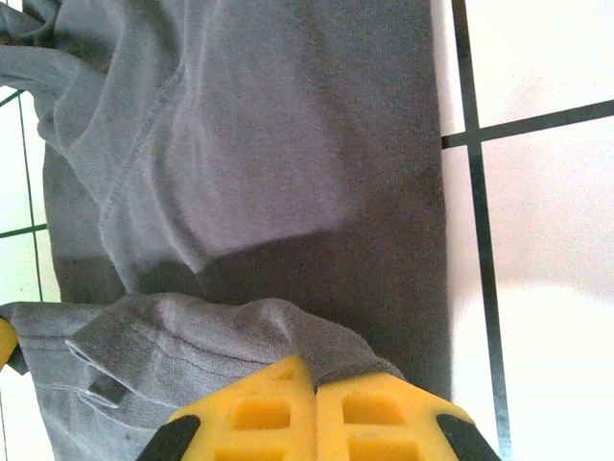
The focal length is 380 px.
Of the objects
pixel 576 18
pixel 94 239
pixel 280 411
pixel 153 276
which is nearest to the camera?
pixel 280 411

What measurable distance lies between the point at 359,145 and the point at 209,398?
0.092m

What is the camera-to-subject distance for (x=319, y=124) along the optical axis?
0.133 meters

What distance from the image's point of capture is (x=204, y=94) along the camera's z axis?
15.3 centimetres

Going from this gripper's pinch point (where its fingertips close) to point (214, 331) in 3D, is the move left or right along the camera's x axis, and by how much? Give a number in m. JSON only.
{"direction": "left", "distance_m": 0.033}

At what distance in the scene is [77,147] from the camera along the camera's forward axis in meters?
0.205

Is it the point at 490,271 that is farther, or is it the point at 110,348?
the point at 110,348

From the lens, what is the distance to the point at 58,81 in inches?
8.87

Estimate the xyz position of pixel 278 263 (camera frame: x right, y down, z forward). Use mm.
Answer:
(-11, 11, 148)

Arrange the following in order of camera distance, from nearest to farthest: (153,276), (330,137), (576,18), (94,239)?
(576,18), (330,137), (153,276), (94,239)

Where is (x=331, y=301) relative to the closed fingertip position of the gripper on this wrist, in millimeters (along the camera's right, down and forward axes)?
(7, -10, 45)

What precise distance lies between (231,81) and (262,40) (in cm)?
1.9

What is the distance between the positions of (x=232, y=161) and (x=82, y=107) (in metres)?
0.117

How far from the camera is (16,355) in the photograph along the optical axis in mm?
199

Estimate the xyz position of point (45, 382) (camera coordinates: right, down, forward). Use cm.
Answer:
(-12.9, 7.3, 18.6)

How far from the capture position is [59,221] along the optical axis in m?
0.237

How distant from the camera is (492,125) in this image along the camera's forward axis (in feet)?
0.366

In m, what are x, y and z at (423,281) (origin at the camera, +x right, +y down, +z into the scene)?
(0.038, 0.015, 0.123)

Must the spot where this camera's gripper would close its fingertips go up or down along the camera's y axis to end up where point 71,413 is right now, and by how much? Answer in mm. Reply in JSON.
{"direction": "down", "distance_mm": 54}

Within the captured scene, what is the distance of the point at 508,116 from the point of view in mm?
109

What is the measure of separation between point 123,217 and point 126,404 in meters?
0.090

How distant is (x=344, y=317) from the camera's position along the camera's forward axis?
0.446 feet

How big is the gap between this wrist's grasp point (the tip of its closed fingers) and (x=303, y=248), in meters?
0.057

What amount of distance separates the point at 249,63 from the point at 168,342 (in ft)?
0.356

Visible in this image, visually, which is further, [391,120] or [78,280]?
[78,280]

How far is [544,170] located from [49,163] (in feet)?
0.895

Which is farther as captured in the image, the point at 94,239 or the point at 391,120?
the point at 94,239
